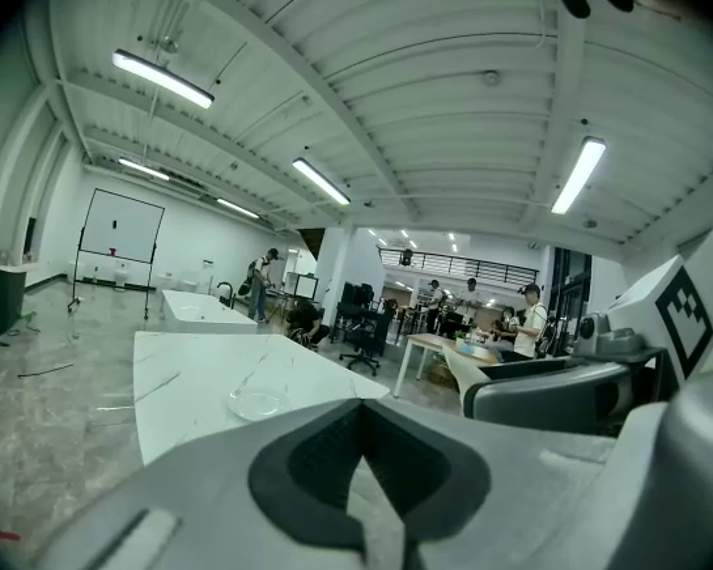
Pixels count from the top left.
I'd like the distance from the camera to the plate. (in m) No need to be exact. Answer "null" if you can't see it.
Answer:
About 0.4m from the camera.
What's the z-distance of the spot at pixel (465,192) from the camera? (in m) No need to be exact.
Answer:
Approximately 2.6m.
